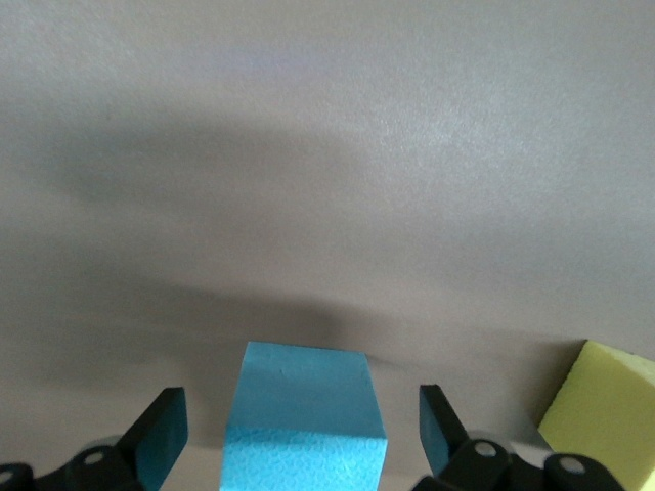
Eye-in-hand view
- Side of the yellow block at pixel <599, 418> with respect to the end effector: left or right?
= right
- I need the distance between the fingertips and the blue block at pixel <305, 429>. I need it in cm. Just the number.
= 2.7
- How far ahead, along the approach direction, is the yellow block at pixel <599, 418> from the gripper fingers, in cm? Just the number.
= 1.3
- Find the gripper-frame vertical offset from the pointing axis to the yellow block at pixel <599, 418>. I need it in cm.
= 2.1 down
